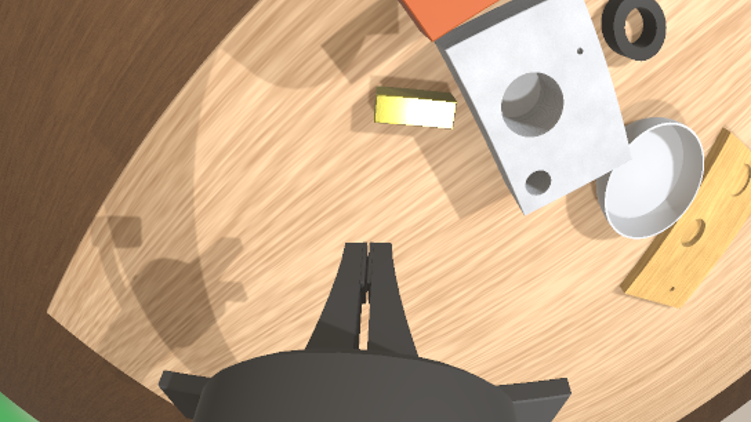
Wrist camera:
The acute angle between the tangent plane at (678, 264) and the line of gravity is 90°.
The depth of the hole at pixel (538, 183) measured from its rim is 1.0 in.
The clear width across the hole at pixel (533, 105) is 1.7 in.
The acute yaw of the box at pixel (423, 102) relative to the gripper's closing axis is 6°.
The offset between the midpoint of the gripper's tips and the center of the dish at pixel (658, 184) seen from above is 9.8 in.
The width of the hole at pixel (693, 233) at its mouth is 1.5 in.
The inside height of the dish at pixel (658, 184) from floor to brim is 1.0 in.
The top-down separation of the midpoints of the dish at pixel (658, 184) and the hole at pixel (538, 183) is 5.2 in.
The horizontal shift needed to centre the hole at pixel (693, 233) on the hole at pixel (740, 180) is 3.2 in.
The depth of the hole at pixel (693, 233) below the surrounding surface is 0.3 in.
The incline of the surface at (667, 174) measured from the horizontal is 0°.
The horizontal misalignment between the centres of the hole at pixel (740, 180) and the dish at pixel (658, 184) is 5.9 in.
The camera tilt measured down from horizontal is 59°.
